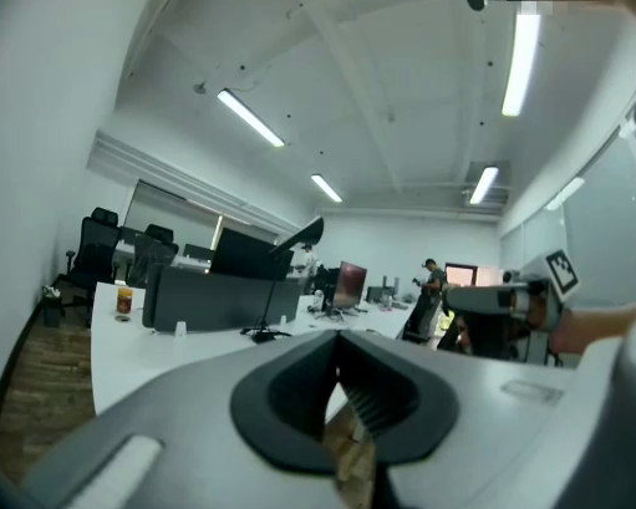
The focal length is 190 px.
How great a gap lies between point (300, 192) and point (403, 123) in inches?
142.69

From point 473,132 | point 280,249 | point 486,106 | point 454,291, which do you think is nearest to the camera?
point 454,291

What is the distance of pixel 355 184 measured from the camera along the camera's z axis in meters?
4.74

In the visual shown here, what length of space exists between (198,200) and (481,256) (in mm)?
6251

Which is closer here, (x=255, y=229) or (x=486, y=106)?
(x=486, y=106)

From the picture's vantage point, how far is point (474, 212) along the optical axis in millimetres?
3349

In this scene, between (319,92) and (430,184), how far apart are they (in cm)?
269.2

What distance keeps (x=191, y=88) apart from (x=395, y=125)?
341.3cm

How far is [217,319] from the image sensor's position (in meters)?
0.77

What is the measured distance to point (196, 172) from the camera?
2.93m

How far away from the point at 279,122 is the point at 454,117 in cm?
292.1

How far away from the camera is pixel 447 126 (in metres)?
2.18

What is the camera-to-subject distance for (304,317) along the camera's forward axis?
1348 millimetres

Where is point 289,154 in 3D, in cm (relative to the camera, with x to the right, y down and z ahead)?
(-66.4, -220.7, 384.6)

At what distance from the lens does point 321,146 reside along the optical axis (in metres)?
3.42

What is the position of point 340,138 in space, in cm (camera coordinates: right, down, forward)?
(39.5, -216.6, 312.5)

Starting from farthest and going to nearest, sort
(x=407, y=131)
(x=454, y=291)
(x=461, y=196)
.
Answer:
(x=461, y=196) > (x=407, y=131) > (x=454, y=291)

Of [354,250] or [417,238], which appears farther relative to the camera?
[354,250]

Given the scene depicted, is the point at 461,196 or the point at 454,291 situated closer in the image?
the point at 454,291

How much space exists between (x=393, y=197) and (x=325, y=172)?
6.406 ft

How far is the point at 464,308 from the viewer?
16.9 cm

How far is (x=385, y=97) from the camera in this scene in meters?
2.05

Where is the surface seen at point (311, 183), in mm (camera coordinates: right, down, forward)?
(-189, -1971, 4999)
